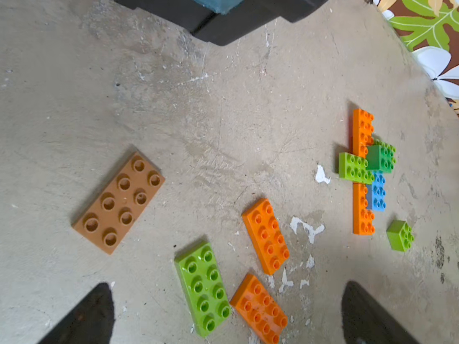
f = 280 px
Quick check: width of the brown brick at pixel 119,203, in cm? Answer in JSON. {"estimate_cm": 3}
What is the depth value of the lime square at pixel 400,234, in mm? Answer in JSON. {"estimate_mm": 423}
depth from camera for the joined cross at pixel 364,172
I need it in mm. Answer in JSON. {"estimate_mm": 374}
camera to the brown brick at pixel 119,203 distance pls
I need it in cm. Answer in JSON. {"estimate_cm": 20}
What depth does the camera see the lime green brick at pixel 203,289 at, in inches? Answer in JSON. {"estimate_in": 9}
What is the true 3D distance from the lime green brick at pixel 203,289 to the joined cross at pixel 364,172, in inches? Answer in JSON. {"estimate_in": 10}
